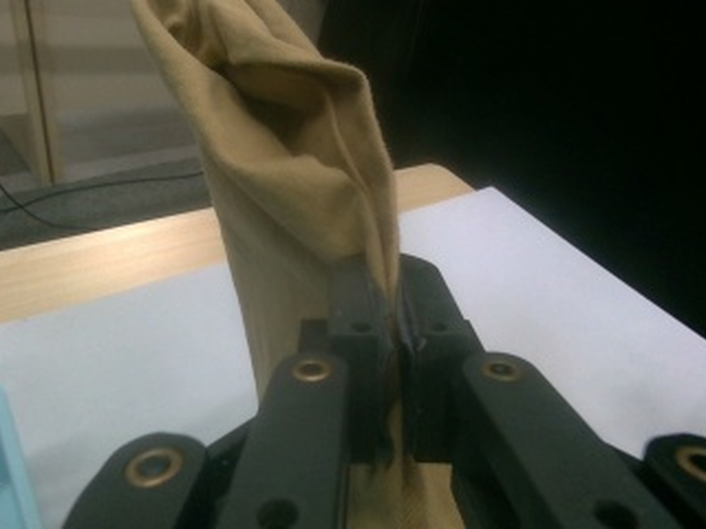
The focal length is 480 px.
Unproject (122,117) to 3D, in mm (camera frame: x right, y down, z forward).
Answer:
(-860, -547, 1743)

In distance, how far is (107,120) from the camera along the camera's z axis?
1701 mm

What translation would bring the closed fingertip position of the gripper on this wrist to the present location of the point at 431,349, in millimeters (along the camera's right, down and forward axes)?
(8, 6, -35)

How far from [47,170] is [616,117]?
1481mm

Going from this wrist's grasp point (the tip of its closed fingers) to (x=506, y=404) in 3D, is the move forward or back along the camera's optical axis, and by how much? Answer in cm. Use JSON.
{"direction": "back", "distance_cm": 5.0}

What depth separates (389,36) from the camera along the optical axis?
1396 mm

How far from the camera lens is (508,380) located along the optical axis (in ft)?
0.227

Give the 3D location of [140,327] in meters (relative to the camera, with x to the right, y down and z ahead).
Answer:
(-0.161, 0.048, 0.355)

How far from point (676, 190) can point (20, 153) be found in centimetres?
171.0

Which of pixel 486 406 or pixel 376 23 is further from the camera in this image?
pixel 376 23

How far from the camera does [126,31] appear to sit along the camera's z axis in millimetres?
1272

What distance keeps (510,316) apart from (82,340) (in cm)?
39.1

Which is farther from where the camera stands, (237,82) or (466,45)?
(466,45)

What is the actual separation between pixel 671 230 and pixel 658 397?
578 millimetres

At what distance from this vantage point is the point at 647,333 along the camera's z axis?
54.5 cm

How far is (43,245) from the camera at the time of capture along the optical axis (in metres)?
0.410

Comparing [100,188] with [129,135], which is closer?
[100,188]

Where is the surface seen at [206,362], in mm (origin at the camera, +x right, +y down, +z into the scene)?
(-109, 73, 350)

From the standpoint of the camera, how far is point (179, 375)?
33.6 centimetres

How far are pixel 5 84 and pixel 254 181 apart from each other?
1399 mm

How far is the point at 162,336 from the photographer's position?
0.356 meters

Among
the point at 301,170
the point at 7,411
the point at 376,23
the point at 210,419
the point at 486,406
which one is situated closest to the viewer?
the point at 486,406

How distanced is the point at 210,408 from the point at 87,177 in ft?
4.616

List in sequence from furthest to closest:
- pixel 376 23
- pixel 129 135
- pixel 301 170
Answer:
pixel 129 135, pixel 376 23, pixel 301 170

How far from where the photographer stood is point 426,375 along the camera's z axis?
79mm

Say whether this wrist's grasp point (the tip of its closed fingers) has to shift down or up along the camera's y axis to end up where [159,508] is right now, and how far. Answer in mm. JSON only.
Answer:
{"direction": "down", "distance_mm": 18}

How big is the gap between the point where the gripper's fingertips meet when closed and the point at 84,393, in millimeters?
275
